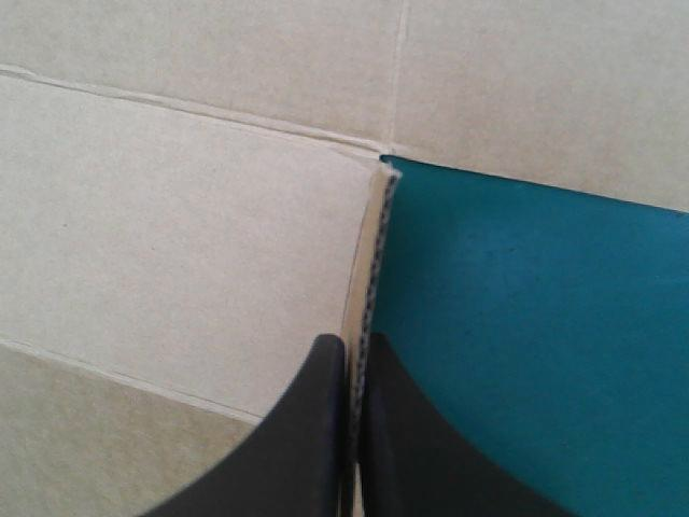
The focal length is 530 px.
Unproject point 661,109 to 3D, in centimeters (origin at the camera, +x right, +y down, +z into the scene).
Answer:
(8.4, -3.3, 14.2)

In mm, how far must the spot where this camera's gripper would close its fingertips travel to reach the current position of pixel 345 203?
67

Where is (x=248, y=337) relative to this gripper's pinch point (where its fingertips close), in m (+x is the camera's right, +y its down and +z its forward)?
(-0.037, 0.007, 0.076)

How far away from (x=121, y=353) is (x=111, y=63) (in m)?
0.108

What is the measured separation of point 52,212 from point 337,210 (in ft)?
0.369

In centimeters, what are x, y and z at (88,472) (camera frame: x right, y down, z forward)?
(-11.6, 10.9, 24.5)

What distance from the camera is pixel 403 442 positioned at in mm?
77

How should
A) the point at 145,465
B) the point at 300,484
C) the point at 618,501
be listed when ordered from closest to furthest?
the point at 300,484
the point at 618,501
the point at 145,465

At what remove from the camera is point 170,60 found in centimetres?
17.6

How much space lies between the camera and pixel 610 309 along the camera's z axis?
0.537 ft

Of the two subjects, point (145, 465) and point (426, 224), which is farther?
point (145, 465)

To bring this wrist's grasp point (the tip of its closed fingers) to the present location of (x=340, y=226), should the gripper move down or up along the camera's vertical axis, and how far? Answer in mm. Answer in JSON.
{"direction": "up", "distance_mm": 34}

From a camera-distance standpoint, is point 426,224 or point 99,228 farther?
point 99,228

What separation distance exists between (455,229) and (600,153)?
0.151 ft

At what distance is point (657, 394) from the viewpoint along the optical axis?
16.8 cm

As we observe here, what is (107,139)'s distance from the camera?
0.628 feet

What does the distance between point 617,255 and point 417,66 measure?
0.266ft

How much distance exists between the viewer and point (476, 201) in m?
0.164

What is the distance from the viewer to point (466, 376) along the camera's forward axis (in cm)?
18.5

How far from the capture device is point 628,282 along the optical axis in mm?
160

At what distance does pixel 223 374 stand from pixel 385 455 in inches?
5.55

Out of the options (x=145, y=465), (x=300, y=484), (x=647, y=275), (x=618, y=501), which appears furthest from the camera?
(x=145, y=465)

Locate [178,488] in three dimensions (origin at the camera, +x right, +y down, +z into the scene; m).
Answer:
(-0.070, 0.109, 0.229)

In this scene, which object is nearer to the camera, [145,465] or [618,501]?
[618,501]

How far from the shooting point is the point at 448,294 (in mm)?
177

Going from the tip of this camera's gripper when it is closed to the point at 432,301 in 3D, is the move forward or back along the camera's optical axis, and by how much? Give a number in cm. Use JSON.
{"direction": "forward", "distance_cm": 5.7}

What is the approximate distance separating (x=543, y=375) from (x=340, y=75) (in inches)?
4.60
